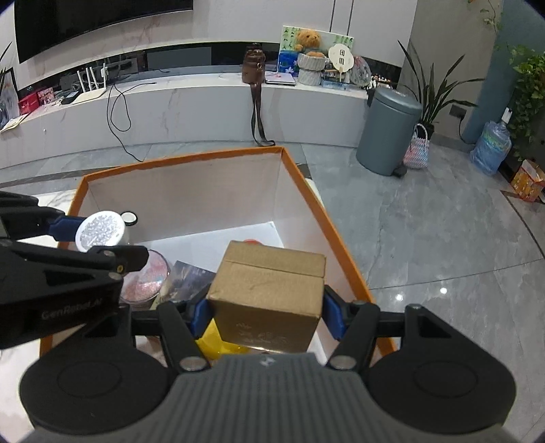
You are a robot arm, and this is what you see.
[request] Give me the range from the camera to the dark picture card at (x=189, y=278). Report lengths in cm. Return JSON.
[reply] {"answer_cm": 25.0}
[request] what is distance of the orange-rimmed box at (x=191, y=158) to the camera
Report lengths in cm. Return JSON.
[reply] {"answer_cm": 23.3}
[request] Which is further off, the brown cardboard box at (x=269, y=293) or the grey bin at (x=388, y=130)? Return JSON.
[reply] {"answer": "grey bin"}
[request] How far off is the jar at (x=100, y=232) from whoever took this picture in cm? Return JSON.
[reply] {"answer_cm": 15.1}
[request] Which sits further from the lens, the spot at pixel (x=468, y=277) or the spot at pixel (x=277, y=49)? Return JSON.
[reply] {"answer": "spot at pixel (x=277, y=49)"}
[request] I want to know how far the spot at pixel (x=339, y=75) is from the camera. Report lengths in cm. Return JSON.
[reply] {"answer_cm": 112.5}
[request] Who's farther from the camera here, the spot at pixel (x=102, y=51) or the spot at pixel (x=104, y=278)? Return JSON.
[reply] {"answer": "spot at pixel (x=102, y=51)"}
[request] please estimate depth for the spot at pixel (x=348, y=154)
Report lengths in cm. Return JSON.
[reply] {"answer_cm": 126.8}
